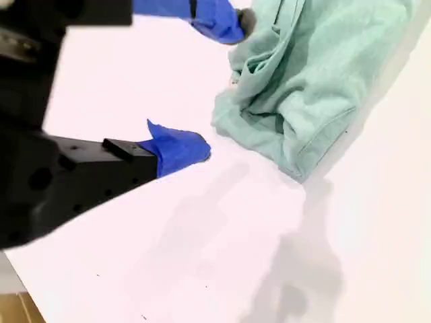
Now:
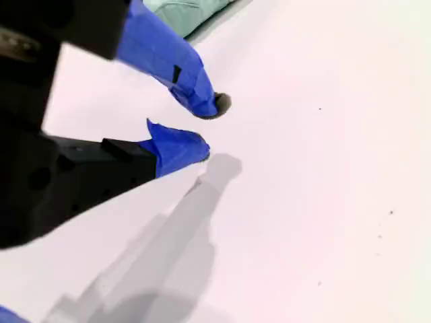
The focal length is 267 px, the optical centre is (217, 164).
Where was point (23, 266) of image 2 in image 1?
out of view
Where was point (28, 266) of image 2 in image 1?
out of view
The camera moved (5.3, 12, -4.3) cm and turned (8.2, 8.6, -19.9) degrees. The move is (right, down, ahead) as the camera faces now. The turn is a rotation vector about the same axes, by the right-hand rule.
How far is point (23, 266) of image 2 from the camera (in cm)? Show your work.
Match in image 1: out of view, so can't triangulate
Depth ≈ 15.6 cm
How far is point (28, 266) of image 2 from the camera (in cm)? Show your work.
Match in image 1: out of view, so can't triangulate
Depth ≈ 15.5 cm
